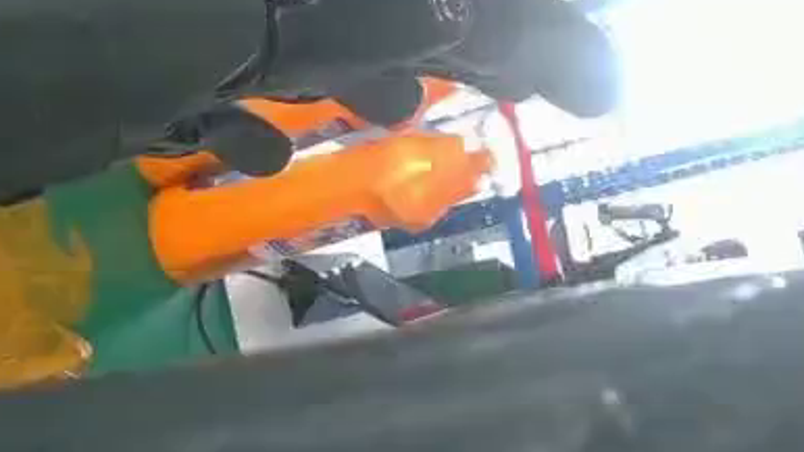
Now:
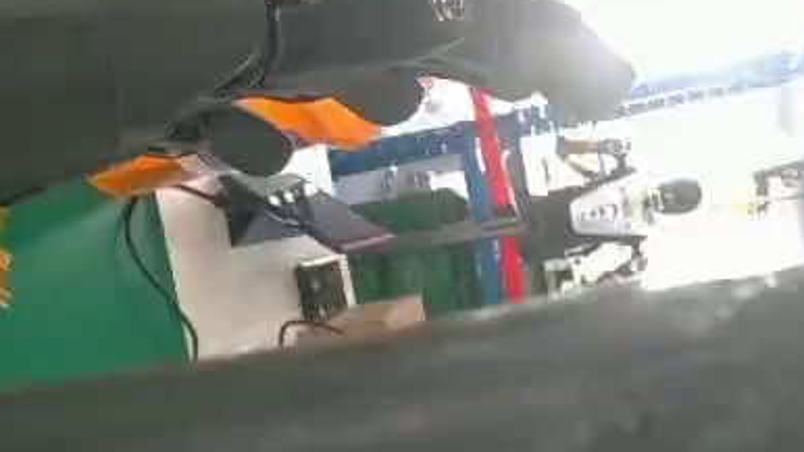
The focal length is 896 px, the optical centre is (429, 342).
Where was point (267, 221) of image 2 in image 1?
[327, 301]
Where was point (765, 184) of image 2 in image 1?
out of view
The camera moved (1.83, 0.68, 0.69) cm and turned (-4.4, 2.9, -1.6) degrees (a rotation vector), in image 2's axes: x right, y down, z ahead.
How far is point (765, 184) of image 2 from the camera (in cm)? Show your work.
Same point in image 1: out of view, so can't triangulate
Depth by eye ≈ 416.8 cm
